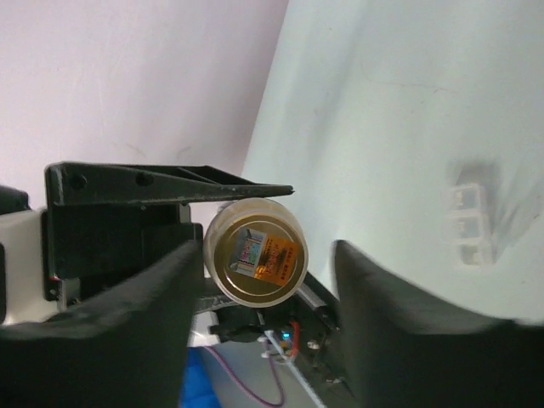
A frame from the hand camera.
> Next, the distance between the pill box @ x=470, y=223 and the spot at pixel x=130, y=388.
394 mm
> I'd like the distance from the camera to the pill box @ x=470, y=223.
385 mm
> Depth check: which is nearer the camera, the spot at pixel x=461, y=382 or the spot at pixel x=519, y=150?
the spot at pixel x=461, y=382
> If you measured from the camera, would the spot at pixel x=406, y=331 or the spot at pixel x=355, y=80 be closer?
the spot at pixel x=406, y=331
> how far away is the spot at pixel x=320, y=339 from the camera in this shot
546 mm
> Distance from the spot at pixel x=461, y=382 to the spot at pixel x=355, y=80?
521 mm
